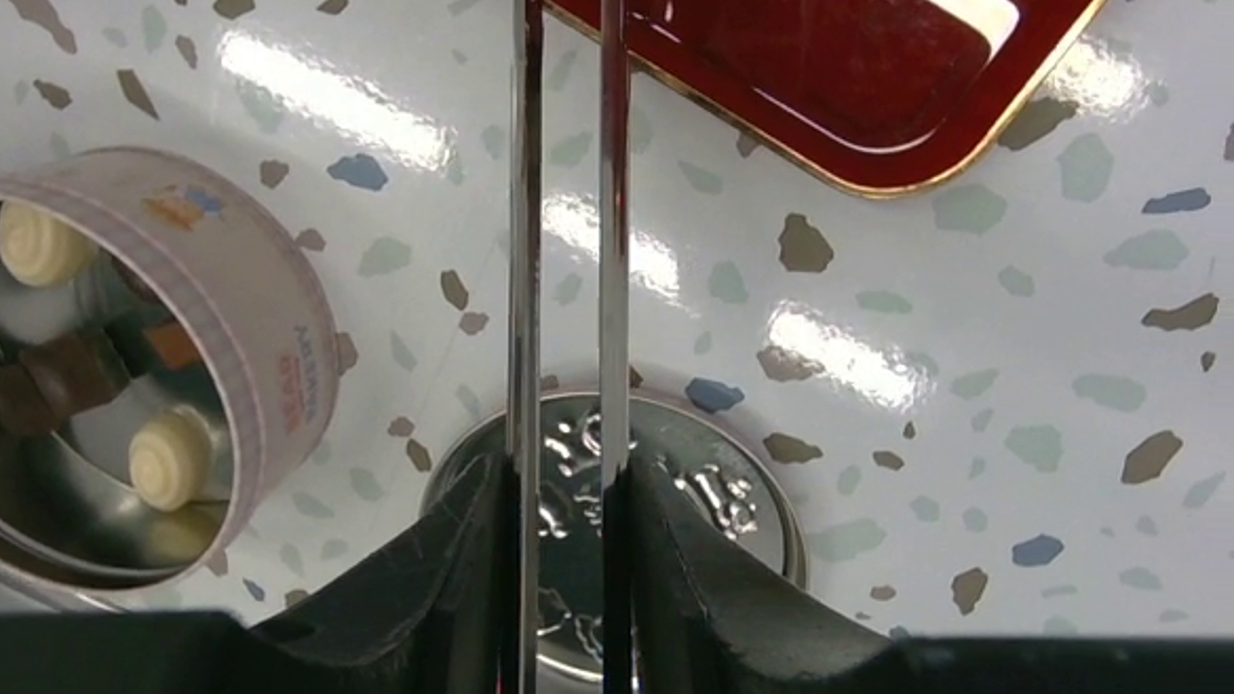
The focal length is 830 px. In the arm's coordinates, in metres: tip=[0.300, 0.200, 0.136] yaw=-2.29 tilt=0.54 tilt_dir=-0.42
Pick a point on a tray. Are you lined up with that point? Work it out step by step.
Tray: pixel (834, 5)
Spot straight below the gripper: (641, 298)
Offset right in the picture ≈ 0.050 m
Offset up in the picture ≈ 0.085 m
Picture right, in the arm's axes = (cos(yaw), sin(yaw)) = (cos(-2.29), sin(-2.29)) = (-0.659, -0.752)
Picture up, in the arm's axes = (-sin(yaw), cos(yaw)) = (0.752, -0.659)
Move = offset right × picture right + offset up × picture up = 0.050 × (-0.659, -0.752) + 0.085 × (0.752, -0.659) = (0.031, -0.094) m
Target = tip + move = (0.300, 0.200) + (0.031, -0.094) = (0.331, 0.106) m
Length of the move = √(0.031² + (-0.094)²) = 0.099 m
Lined up (within 0.02 m)? 0.099 ≥ 0.02, so no
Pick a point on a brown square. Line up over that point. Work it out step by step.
Brown square: pixel (74, 376)
Spot straight below the gripper: (641, 298)
Offset right in the picture ≈ -0.190 m
Offset up in the picture ≈ -0.028 m
Picture right, in the arm's axes = (cos(yaw), sin(yaw)) = (cos(-2.29), sin(-2.29)) = (-0.659, -0.752)
Picture up, in the arm's axes = (-sin(yaw), cos(yaw)) = (0.752, -0.659)
Move = offset right × picture right + offset up × picture up = -0.190 × (-0.659, -0.752) + (-0.028) × (0.752, -0.659) = (0.104, 0.161) m
Target = tip + move = (0.300, 0.200) + (0.104, 0.161) = (0.404, 0.361) m
Length of the move = √(0.104² + 0.161²) = 0.192 m
Lined up already (within 0.02 m)? 0.192 ≥ 0.02, so no
